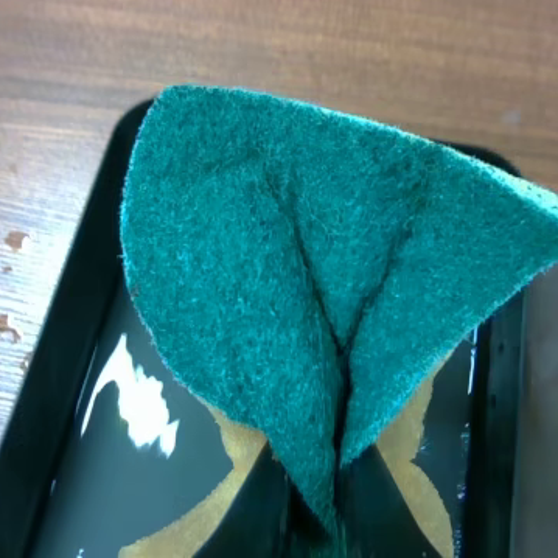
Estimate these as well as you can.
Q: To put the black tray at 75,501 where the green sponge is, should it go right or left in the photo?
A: Right.
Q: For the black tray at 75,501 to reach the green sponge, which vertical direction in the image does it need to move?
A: Up.
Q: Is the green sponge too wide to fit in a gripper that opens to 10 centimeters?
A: No.
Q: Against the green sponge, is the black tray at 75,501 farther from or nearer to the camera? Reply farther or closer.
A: Farther.
